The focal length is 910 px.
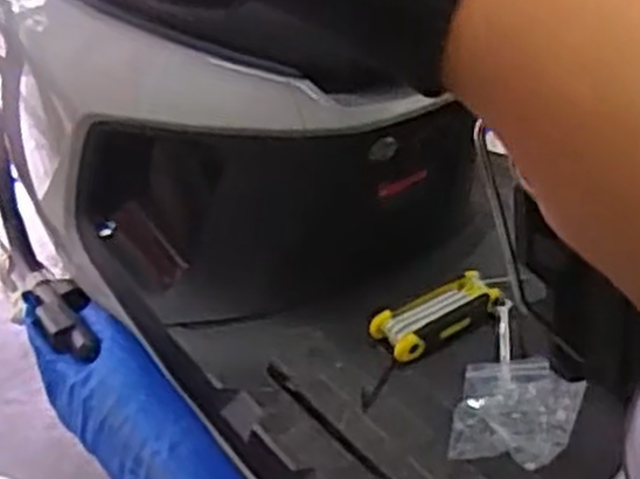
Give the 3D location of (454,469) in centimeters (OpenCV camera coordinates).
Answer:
(9.1, 15.6, 61.6)

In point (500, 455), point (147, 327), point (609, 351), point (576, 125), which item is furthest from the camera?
point (147, 327)

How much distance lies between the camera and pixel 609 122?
0.143m

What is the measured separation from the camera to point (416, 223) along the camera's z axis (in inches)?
29.69

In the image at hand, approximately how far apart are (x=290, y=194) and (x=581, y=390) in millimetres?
276

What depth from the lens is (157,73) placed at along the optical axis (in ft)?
2.315

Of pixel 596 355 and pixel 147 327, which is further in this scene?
pixel 147 327

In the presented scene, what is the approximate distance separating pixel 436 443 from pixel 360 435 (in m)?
0.057

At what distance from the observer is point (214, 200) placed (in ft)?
2.507

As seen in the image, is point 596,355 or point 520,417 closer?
point 596,355

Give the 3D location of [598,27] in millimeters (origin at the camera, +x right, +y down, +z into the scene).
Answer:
(44, -33, 141)

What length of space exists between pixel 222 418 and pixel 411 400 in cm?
15.6

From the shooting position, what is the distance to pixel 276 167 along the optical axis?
71.8 cm

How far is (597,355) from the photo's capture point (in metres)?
0.293

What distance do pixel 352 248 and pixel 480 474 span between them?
240mm

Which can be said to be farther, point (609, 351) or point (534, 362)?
point (534, 362)

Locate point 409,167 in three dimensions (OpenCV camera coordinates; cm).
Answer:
(6.9, -5.6, 70.4)

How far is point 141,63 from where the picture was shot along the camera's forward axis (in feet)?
2.321

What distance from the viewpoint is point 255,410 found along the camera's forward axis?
0.713 meters

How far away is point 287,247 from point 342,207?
0.075 m

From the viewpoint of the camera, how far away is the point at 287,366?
0.719 meters

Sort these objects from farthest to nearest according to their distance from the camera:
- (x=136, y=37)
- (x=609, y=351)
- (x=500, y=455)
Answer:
1. (x=136, y=37)
2. (x=500, y=455)
3. (x=609, y=351)
